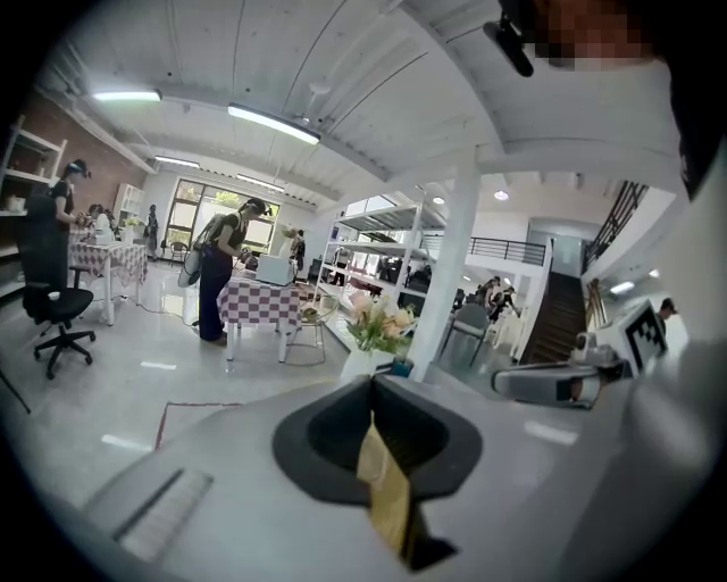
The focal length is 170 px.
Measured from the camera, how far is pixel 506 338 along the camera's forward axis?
3361 millimetres

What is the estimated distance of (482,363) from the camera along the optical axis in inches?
83.13

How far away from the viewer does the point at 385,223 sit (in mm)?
2366

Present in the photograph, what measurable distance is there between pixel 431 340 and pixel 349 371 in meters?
1.532

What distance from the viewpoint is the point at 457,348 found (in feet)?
8.277

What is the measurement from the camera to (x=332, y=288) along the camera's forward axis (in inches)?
117.09

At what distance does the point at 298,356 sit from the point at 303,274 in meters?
3.965

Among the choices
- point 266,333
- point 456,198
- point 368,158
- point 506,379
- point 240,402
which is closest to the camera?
point 506,379

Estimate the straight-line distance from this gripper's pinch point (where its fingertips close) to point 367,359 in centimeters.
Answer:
29.6

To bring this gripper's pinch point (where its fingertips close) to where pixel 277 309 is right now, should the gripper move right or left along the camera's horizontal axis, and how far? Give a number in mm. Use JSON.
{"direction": "left", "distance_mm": 816}

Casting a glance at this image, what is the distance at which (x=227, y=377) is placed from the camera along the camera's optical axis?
3.534ft

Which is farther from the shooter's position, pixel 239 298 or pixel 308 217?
pixel 308 217

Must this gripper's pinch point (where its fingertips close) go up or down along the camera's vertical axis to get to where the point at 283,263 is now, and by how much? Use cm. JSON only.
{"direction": "up", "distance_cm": 30.1}

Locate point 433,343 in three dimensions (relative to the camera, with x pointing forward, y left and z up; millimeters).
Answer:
(1743, -712, -582)

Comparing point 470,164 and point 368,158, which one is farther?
point 368,158

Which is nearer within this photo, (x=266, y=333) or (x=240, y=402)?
(x=240, y=402)

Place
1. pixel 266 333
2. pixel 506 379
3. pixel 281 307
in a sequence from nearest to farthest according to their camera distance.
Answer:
pixel 506 379, pixel 281 307, pixel 266 333

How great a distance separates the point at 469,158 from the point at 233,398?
3217mm

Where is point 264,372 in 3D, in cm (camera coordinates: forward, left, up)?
(132.2, 93.8, -74.3)

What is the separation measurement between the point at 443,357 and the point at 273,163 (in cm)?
480.0

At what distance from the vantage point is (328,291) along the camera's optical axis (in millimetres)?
2663

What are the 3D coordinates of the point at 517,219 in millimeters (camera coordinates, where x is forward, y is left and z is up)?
(5307, -6055, 2856)

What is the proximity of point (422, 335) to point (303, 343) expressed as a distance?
1.431m

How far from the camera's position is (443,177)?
6.346ft

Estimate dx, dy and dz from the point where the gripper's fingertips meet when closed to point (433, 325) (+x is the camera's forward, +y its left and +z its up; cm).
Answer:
(156.1, -66.6, -31.0)

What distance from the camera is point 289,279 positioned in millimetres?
1559

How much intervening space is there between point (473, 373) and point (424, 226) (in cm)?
192.9
